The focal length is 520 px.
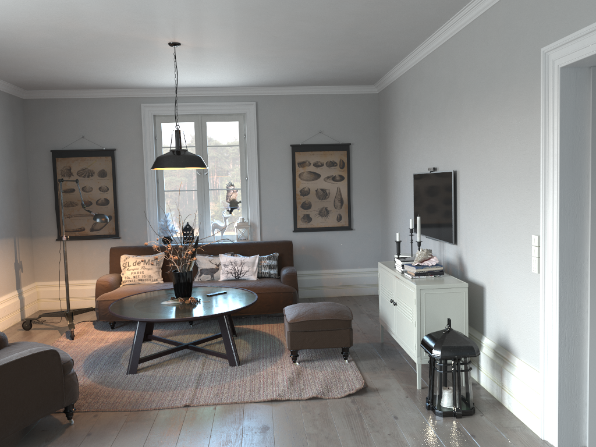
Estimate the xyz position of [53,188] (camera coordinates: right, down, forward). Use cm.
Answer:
(-308, -39, 649)

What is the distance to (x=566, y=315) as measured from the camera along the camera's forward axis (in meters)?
2.80

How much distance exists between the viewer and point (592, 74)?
2697mm

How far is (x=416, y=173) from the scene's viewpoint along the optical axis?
16.8 ft

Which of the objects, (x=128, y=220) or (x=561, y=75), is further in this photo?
(x=128, y=220)

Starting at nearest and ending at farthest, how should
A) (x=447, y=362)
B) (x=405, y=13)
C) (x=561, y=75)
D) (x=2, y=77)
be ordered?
(x=561, y=75) < (x=447, y=362) < (x=405, y=13) < (x=2, y=77)

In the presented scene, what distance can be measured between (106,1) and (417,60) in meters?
2.93

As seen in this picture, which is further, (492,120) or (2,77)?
(2,77)

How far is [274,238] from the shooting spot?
6.75 m

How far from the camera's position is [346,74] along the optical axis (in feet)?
19.4

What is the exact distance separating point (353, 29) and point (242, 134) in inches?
109

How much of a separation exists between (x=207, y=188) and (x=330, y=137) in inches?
68.2

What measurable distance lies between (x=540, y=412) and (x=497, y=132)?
1.76 metres

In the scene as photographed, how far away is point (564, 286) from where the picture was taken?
110 inches

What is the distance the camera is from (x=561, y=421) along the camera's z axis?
2842mm

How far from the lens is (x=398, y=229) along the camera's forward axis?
236 inches

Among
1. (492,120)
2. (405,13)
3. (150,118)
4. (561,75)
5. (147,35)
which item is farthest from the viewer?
(150,118)

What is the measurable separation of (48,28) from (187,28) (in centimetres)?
105

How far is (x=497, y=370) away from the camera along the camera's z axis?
3.49m

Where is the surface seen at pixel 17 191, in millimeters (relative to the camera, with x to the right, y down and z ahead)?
(-3344, -338, 6145)

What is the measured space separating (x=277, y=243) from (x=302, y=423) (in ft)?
10.2

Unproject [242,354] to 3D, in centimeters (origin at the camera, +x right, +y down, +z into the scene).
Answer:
(-49, 119, 457)

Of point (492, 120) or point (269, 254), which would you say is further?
point (269, 254)
